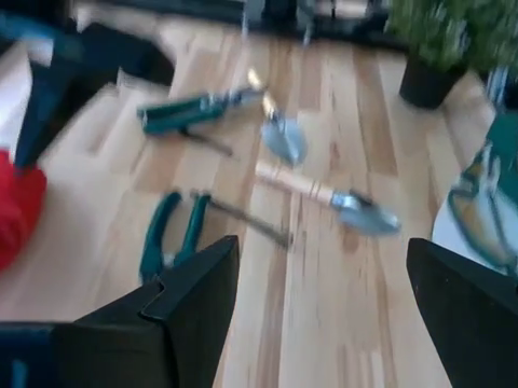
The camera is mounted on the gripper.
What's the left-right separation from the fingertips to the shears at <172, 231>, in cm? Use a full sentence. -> Centering the tool tip on the shears at <172, 231> calls for a sideways translation of 13.1 centimeters to the left.
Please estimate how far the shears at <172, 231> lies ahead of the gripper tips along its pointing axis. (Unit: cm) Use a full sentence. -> The approach-axis offset between the TCP and the shears at <172, 231> is 21.9 centimeters.
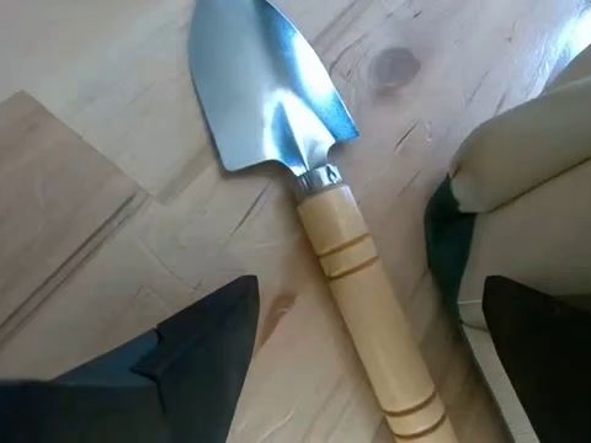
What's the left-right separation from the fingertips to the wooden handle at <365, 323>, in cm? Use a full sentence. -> Centering the tool tip on the wooden handle at <365, 323> calls for a sideways translation of 0.4 centimeters to the left.
